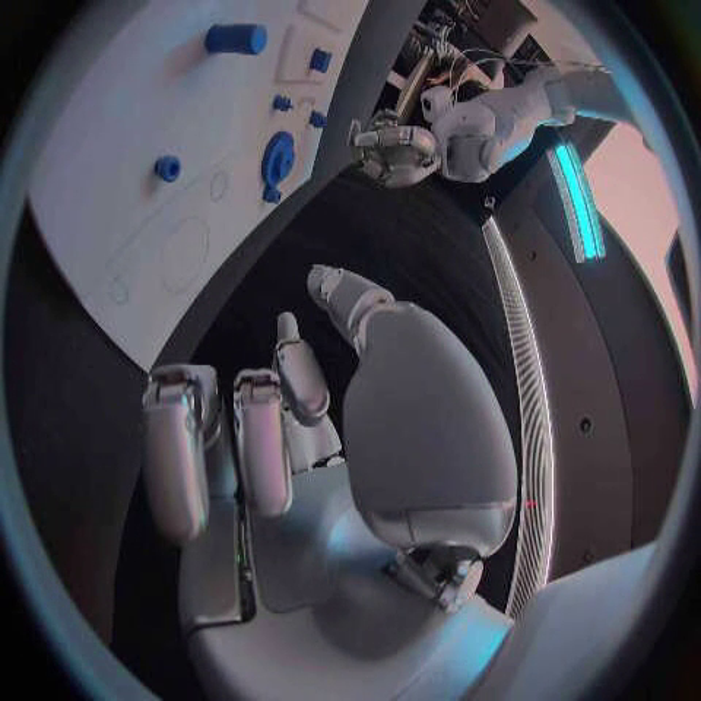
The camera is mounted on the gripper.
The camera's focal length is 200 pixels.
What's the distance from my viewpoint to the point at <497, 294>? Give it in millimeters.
Around 1598 mm.
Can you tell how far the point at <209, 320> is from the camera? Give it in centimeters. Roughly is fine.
Approximately 24 cm.
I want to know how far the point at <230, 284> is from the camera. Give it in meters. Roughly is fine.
0.26 m.
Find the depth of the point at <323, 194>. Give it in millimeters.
1001 mm.
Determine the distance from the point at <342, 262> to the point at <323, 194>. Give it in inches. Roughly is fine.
Approximately 17 in.
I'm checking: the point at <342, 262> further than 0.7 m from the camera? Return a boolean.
True
